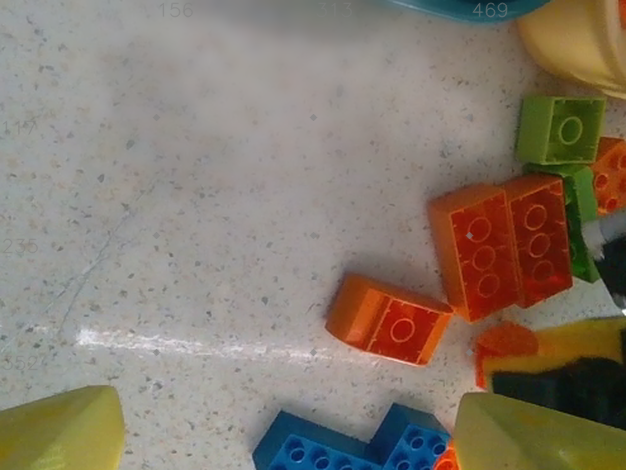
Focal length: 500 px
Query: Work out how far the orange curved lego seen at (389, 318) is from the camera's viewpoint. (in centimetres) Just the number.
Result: 24.5
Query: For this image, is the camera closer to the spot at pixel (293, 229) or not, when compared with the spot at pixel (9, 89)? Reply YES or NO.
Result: NO.
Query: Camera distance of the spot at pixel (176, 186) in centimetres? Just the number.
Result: 21.3
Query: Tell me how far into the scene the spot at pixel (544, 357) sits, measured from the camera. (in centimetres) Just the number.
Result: 23.5
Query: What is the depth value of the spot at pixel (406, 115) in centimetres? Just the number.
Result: 23.8
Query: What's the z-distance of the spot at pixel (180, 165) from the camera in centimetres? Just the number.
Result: 21.1
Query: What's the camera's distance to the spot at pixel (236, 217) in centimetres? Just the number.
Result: 22.6
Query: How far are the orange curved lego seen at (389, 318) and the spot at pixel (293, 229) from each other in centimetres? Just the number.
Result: 6.4
